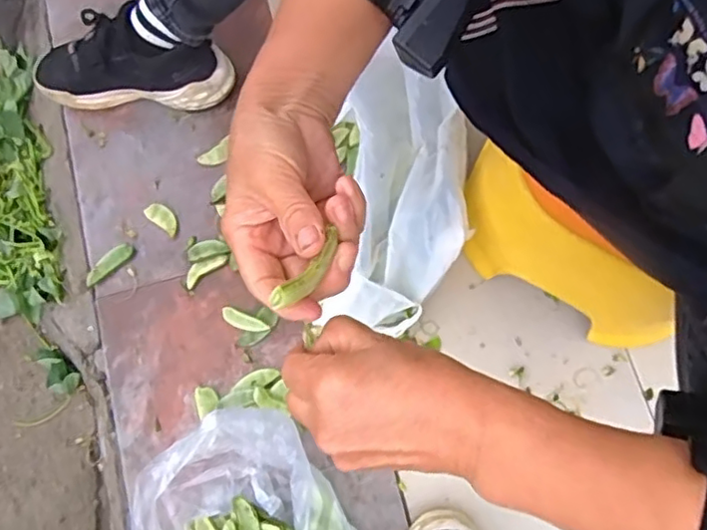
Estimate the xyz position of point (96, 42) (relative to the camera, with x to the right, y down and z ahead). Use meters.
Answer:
(-0.308, -0.267, 0.729)

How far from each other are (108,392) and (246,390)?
180mm

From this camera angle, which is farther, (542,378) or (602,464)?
(542,378)

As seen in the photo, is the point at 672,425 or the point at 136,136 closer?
the point at 672,425

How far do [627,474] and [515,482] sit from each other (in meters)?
0.047

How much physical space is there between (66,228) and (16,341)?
169mm

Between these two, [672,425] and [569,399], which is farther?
[569,399]

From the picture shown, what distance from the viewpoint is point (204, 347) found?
719 mm

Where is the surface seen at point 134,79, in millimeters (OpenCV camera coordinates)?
(-267, -226, 744)

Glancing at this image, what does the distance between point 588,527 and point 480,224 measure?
0.442 meters

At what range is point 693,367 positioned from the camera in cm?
37.5

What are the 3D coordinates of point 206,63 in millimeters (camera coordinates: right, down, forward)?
(-178, -245, 748)

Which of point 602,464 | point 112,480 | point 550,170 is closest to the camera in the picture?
point 602,464

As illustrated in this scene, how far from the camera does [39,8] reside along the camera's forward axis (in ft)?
2.947

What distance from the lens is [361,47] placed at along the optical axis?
0.376 metres

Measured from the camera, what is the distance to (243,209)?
1.157 ft

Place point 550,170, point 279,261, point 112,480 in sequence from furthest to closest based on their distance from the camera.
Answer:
point 112,480 > point 550,170 > point 279,261

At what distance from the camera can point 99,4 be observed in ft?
2.815

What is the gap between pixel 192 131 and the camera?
80.0 centimetres

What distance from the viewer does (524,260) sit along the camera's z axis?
0.632 metres

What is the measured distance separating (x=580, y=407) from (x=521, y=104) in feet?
1.229

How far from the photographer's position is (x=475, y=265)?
28.40 inches

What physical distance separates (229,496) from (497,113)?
454 mm
